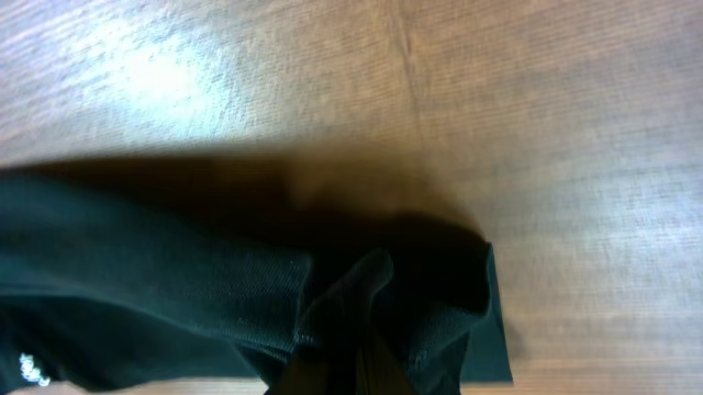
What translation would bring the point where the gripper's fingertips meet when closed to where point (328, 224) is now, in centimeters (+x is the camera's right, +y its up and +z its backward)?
(-1.0, 1.9, -10.5)

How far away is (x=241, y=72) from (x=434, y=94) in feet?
0.30

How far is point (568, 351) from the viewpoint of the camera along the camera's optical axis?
0.677 ft

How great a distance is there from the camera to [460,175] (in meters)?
0.17

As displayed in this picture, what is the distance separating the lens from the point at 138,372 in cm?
28.4

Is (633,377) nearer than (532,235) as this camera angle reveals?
No

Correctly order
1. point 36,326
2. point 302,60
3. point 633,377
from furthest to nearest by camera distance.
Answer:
1. point 36,326
2. point 633,377
3. point 302,60

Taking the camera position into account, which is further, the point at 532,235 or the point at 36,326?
the point at 36,326

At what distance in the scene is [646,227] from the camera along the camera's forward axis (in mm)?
164

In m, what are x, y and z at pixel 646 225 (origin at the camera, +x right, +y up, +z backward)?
(0.139, -0.013, -0.164)

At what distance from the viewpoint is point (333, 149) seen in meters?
0.18

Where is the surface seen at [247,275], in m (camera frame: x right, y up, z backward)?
(-0.053, -0.042, -0.190)

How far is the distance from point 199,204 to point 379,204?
0.354 ft

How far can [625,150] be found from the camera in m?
0.15

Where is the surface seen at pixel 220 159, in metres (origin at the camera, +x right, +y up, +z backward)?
(-0.070, 0.020, -0.195)

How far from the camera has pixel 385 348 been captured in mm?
70

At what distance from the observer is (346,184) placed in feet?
0.61

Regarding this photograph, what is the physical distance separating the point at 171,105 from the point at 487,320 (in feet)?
0.68

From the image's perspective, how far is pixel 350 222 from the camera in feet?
0.64

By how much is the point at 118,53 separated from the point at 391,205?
0.16 metres

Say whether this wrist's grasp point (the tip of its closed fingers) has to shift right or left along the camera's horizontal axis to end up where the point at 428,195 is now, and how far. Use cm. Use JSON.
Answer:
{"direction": "right", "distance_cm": 4.1}

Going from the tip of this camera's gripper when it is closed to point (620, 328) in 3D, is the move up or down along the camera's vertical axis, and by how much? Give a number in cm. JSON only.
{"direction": "down", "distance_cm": 3.7}

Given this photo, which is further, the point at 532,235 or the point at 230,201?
the point at 230,201

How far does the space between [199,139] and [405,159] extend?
0.363 feet

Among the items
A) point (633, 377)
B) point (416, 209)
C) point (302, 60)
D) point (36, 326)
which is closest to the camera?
point (302, 60)

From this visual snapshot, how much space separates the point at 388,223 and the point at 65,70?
192 millimetres

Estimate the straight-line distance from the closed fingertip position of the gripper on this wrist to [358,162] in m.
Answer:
0.10
